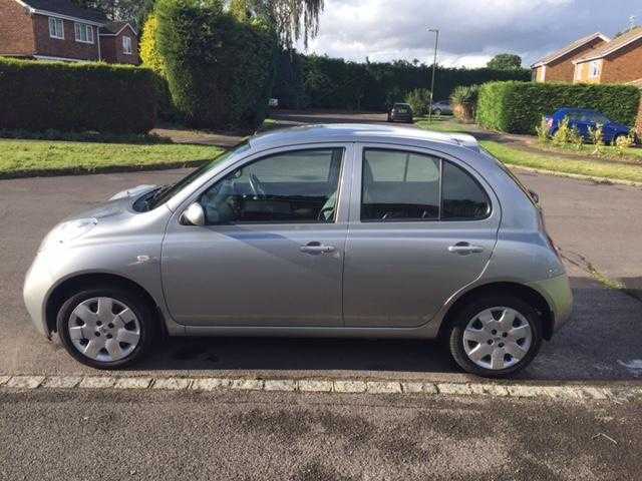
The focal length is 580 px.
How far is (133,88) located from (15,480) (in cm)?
1846

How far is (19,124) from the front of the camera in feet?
61.7

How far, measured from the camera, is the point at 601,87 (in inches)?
1133

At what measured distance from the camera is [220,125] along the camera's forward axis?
24266 millimetres

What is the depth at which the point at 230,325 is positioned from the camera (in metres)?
3.84

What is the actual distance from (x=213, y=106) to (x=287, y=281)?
20943mm

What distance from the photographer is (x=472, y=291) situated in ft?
12.5

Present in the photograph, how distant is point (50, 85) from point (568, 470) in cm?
1974

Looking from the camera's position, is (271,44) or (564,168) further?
(271,44)

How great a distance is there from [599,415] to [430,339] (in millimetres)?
1123

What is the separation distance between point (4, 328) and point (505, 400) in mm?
3734

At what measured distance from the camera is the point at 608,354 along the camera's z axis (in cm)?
434

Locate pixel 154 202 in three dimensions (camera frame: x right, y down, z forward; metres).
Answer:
(-1.16, -0.26, 4.03)

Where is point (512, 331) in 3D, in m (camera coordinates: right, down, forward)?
(1.26, 0.60, 3.81)

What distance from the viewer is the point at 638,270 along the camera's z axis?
653 centimetres

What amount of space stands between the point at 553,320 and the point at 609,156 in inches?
655

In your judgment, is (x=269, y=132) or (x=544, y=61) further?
(x=544, y=61)

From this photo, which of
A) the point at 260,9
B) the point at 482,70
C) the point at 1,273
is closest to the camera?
the point at 1,273

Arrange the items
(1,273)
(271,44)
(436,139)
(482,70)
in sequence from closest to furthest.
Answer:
(436,139)
(1,273)
(271,44)
(482,70)

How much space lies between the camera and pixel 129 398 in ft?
11.6

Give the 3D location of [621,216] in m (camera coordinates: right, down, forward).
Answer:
(5.03, -0.39, 9.67)

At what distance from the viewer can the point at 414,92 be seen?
48125 millimetres
